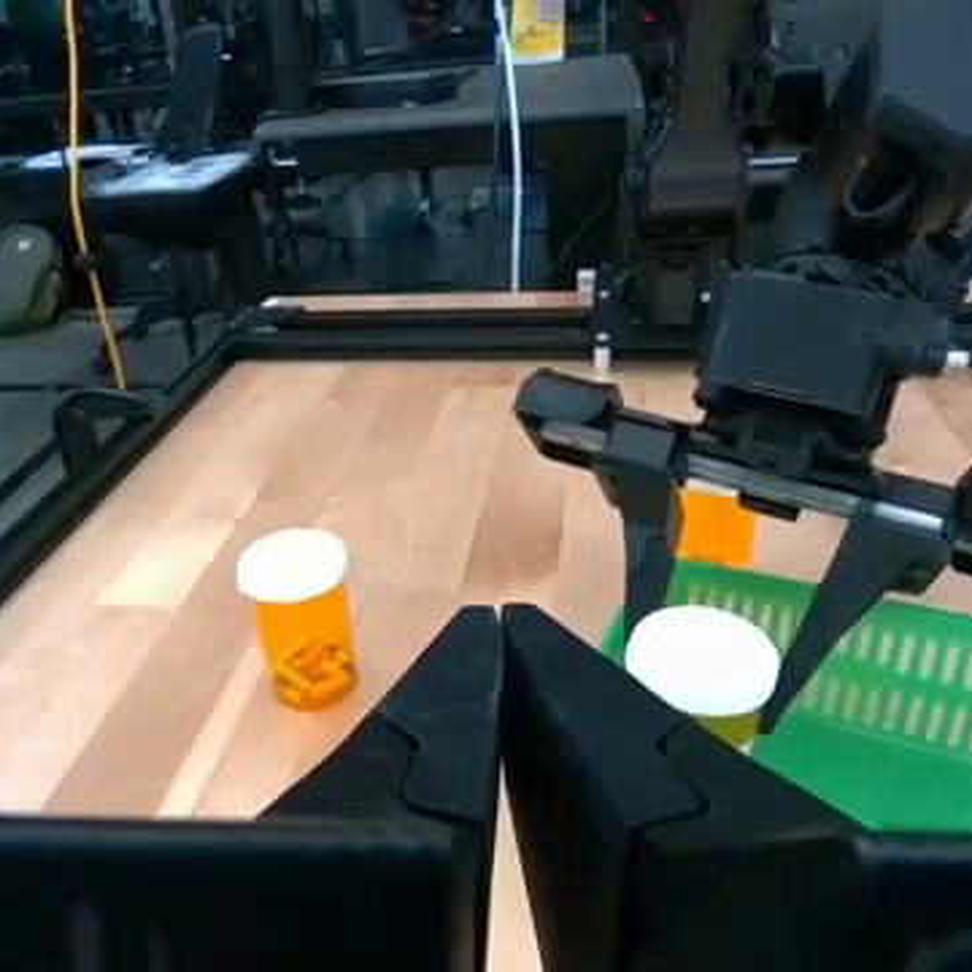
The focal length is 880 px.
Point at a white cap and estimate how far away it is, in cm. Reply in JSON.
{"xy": [292, 562], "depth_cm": 35.7}
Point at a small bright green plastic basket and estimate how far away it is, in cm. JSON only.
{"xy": [946, 730], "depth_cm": 31.9}
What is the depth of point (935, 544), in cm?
26.2
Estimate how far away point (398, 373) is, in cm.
69.5
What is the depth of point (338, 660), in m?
0.372
